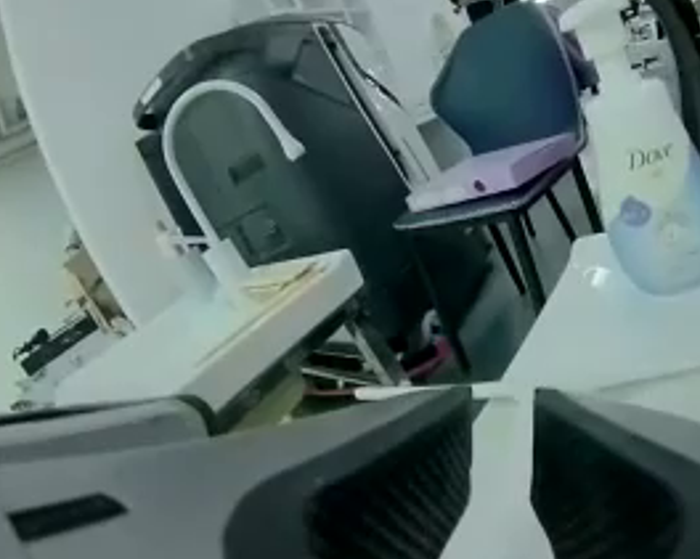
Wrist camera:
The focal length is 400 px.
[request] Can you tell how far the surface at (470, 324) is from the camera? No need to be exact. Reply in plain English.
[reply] 1.19 m.
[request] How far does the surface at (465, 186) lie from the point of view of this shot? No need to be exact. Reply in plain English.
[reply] Looks like 0.71 m.
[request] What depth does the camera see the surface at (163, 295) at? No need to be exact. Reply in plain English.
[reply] Roughly 1.20 m from the viewpoint.
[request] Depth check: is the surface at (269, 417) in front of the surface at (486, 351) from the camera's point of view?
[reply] yes
